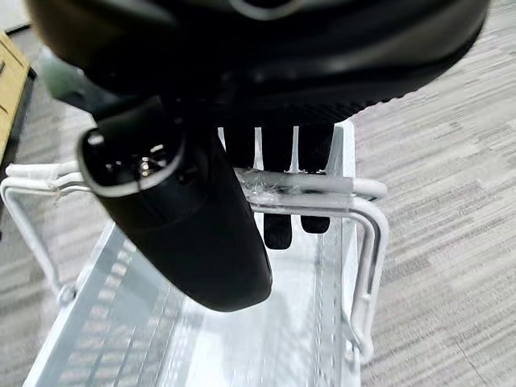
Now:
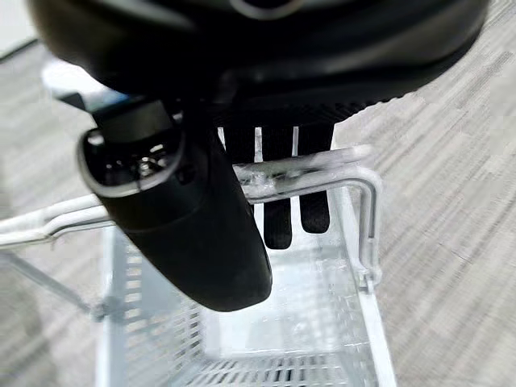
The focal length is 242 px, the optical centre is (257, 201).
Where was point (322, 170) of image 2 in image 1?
moved
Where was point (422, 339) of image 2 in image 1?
out of view
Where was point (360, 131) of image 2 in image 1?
[419, 168]
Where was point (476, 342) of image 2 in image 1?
out of view
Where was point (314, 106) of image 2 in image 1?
on the gripper
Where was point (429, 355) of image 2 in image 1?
out of view
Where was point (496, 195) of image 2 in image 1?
out of view
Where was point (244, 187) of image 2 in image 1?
moved
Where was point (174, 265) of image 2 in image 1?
on the gripper
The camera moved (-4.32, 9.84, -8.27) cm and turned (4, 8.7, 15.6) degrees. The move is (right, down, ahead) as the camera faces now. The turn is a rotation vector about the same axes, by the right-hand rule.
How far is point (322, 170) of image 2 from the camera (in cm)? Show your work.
In image 1: it moved, so can't triangulate
Depth ≈ 8.8 cm
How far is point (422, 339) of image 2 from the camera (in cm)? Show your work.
In image 1: out of view, so can't triangulate
Depth ≈ 50.4 cm
